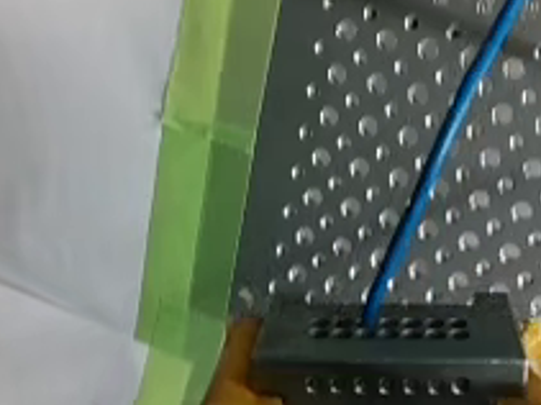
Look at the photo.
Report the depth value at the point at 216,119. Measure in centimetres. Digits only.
39
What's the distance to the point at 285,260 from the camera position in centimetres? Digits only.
39
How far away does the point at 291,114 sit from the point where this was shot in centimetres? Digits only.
38
